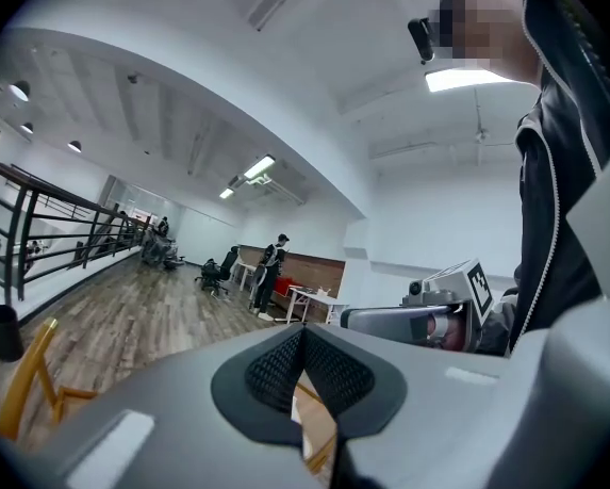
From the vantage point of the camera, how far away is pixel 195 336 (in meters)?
1.426

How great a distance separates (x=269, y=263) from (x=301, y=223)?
1449 millimetres

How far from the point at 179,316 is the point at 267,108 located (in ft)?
8.574

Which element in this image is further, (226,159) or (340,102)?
(226,159)

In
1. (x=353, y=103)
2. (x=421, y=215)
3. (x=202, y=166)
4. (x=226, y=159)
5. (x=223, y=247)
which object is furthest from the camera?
(x=223, y=247)

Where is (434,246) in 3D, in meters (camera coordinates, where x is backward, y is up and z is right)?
(-1.814, -0.026, 1.732)

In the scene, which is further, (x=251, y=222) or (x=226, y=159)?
(x=251, y=222)

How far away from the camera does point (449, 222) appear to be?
5.709ft

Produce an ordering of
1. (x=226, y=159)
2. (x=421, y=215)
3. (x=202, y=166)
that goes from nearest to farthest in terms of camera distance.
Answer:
(x=421, y=215), (x=226, y=159), (x=202, y=166)

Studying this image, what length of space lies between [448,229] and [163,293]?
14.457ft

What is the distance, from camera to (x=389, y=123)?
184.6 centimetres

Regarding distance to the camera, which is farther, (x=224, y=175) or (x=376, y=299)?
(x=224, y=175)

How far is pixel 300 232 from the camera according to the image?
12.714 ft

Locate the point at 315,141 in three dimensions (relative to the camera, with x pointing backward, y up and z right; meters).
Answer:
(-1.646, 1.178, 0.126)

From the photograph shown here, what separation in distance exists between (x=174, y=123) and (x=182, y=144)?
84.3 centimetres

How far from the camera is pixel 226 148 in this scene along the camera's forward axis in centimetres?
337.7

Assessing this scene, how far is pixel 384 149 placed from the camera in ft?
7.383

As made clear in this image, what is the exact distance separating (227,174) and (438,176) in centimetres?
536.5

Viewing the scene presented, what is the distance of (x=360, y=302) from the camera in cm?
231.5

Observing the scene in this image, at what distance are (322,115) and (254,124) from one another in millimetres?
987

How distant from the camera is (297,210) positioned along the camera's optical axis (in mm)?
4222

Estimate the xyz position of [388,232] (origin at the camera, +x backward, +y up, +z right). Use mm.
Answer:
(-2323, 182, 1281)

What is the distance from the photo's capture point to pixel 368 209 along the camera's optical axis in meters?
2.498
